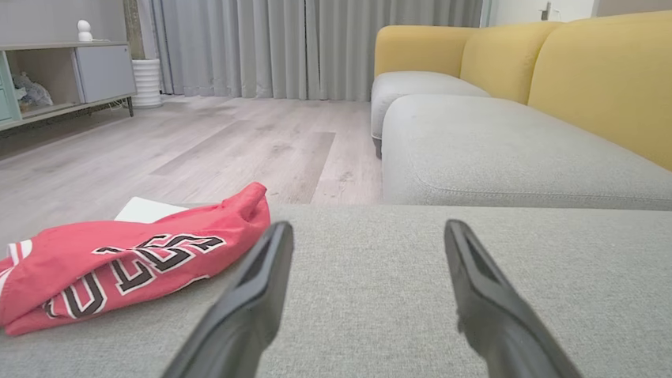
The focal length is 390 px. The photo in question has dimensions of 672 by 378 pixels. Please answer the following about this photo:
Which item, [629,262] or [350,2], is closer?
[629,262]

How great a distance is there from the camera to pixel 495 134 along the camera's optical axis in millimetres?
852

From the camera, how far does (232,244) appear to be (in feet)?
1.06

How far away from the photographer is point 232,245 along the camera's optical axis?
0.32 m

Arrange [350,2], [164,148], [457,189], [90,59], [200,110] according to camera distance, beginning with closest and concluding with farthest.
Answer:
[457,189], [164,148], [90,59], [200,110], [350,2]

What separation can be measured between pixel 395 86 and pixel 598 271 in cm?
177.8

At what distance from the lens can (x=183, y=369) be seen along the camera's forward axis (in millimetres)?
63

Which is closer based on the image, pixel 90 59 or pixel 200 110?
pixel 90 59

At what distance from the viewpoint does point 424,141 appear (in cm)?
87.6

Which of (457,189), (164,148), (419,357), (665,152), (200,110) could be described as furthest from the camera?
(200,110)

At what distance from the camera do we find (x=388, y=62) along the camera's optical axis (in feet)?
9.31

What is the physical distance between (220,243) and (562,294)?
0.27 metres

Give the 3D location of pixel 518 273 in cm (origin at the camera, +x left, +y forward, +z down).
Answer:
(-15.3, 31.2, 7.1)

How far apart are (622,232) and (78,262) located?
49.8 centimetres

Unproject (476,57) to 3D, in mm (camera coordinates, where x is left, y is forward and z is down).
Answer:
(-862, 2335, -809)

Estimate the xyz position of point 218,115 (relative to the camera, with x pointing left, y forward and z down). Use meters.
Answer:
(0.848, 2.903, -0.531)

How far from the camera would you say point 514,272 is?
0.31 meters

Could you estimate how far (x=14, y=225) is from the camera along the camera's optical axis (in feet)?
4.16

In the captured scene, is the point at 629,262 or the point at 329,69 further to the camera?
the point at 329,69

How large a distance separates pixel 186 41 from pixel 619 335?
4038 millimetres

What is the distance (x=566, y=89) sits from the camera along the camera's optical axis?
1.28 m

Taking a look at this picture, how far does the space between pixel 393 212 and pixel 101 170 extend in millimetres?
1699

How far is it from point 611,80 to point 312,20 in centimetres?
296.0
